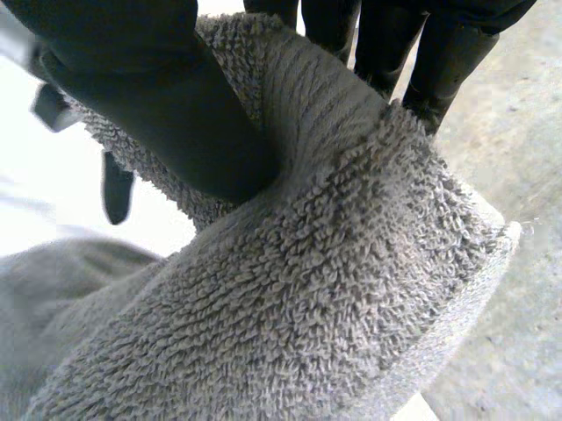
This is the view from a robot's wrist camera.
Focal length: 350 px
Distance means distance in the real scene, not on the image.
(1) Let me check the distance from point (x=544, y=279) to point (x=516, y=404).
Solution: Approx. 21.1 centimeters.
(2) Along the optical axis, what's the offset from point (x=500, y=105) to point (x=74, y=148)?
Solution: Approx. -13.7 centimeters.
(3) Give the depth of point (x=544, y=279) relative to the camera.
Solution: Approx. 56.7 centimeters.
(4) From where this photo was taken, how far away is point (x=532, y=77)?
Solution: Approx. 62.2 centimeters.
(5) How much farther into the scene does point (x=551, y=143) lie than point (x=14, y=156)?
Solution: Approx. 15.5 centimeters.
